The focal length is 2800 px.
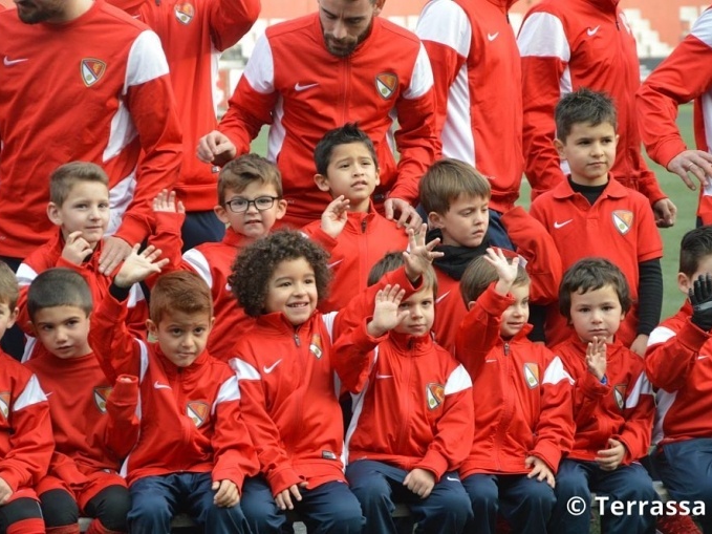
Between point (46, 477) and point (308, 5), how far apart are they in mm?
23350

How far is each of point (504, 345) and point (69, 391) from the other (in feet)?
5.89

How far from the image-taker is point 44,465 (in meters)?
10.0

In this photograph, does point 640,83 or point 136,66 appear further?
point 640,83

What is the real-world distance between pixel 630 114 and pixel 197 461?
386cm

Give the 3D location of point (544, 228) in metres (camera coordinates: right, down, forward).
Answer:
(0.81, -0.17, 12.06)

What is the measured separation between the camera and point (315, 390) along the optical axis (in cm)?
1053

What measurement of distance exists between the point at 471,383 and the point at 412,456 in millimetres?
469

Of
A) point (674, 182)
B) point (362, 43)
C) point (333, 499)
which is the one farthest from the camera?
point (674, 182)

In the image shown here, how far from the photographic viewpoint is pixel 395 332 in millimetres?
10828

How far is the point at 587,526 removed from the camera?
10703mm

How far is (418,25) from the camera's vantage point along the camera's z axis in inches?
513

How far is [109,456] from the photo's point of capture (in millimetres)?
10422

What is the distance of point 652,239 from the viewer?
40.0 ft

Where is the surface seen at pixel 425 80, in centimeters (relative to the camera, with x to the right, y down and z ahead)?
(30, -82, 1224)

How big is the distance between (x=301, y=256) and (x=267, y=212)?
2.31 ft

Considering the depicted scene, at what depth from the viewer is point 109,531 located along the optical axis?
988 centimetres

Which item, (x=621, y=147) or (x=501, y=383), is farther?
(x=621, y=147)

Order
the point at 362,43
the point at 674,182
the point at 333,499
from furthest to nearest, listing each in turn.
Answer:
1. the point at 674,182
2. the point at 362,43
3. the point at 333,499

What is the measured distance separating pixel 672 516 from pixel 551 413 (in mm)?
644

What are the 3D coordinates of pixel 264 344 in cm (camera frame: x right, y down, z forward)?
(-35, 29, 1061)

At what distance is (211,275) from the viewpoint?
11.2 metres
